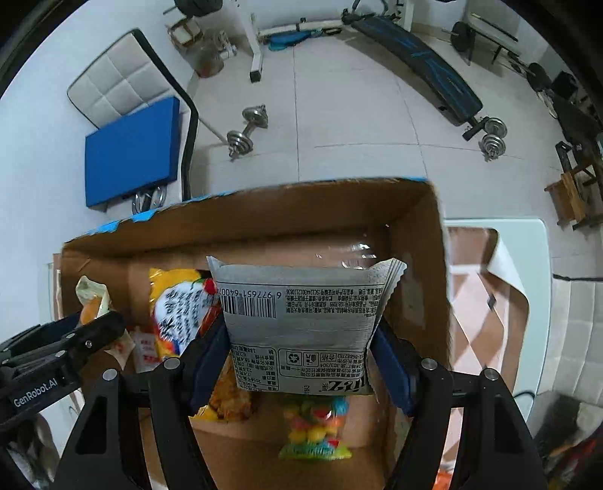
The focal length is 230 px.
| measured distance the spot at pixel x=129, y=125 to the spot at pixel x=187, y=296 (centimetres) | 78.9 |
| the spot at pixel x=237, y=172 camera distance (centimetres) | 118.3 |
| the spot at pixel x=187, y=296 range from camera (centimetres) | 21.7 |
